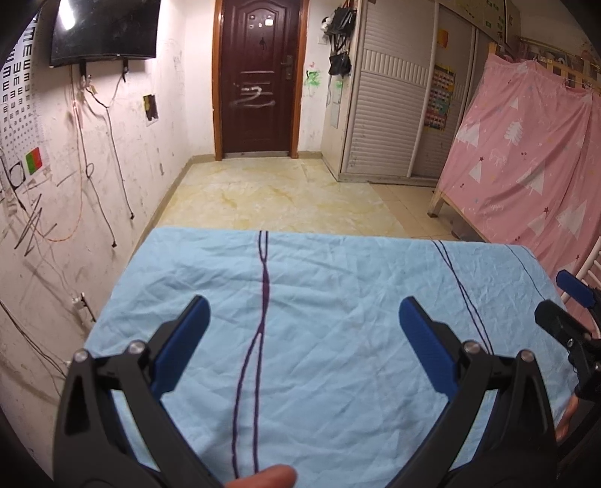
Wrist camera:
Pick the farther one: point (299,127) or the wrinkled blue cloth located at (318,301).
Point (299,127) is further.
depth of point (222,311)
Point (222,311) sits about 17 cm away.
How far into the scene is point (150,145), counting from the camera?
Depth: 126 cm.
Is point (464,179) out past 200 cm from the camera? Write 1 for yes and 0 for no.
0
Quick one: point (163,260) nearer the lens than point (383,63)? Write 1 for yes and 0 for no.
1
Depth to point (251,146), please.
Around 237 cm.
